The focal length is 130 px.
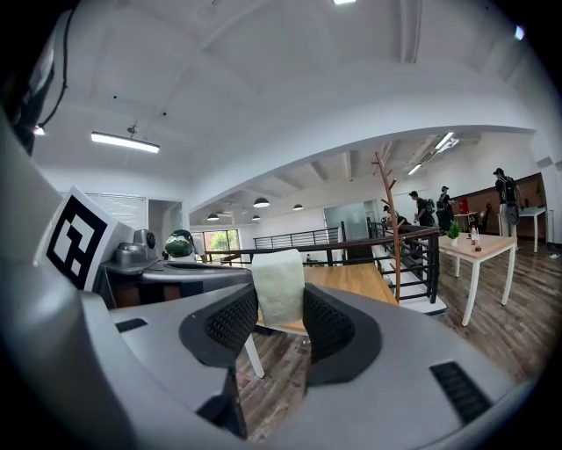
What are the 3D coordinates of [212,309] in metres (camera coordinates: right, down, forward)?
(-0.041, 0.052, 0.065)

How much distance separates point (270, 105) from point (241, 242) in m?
6.393

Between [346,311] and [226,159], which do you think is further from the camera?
[226,159]

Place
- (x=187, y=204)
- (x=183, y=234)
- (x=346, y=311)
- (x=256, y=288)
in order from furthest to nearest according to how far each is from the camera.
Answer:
1. (x=187, y=204)
2. (x=183, y=234)
3. (x=256, y=288)
4. (x=346, y=311)

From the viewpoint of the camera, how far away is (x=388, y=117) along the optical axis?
1.068m

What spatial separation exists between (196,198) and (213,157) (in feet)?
3.513

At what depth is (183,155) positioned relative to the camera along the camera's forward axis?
9.248 ft

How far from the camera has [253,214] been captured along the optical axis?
7476 millimetres

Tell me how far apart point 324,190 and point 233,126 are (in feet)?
16.340

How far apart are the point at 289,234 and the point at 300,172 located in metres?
3.335

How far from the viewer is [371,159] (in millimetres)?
4210

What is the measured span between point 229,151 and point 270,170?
3.906 feet

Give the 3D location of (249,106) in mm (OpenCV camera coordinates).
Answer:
(-600, -2157, 2012)

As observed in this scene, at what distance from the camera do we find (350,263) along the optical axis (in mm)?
1405

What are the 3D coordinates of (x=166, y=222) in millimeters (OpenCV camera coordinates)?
(-3568, 46, 3361)

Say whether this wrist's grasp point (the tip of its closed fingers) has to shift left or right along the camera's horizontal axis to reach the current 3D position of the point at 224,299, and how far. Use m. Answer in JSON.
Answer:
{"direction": "left", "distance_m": 0.031}

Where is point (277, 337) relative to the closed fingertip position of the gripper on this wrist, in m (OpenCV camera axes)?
(-0.034, 1.220, 1.084)

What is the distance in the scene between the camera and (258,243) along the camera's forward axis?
7.771 metres

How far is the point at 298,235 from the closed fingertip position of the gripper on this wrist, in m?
6.832

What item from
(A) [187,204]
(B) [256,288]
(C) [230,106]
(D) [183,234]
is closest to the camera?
(B) [256,288]

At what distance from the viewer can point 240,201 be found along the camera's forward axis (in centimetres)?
667.4

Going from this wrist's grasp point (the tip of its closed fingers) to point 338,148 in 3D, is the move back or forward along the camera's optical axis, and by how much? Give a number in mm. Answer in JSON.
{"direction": "forward", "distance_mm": 1321}

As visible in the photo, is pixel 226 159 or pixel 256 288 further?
pixel 226 159

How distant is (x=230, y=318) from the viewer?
73 mm

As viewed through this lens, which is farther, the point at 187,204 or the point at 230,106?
the point at 187,204

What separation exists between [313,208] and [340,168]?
91.48 inches

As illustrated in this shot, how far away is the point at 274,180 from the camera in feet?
16.654
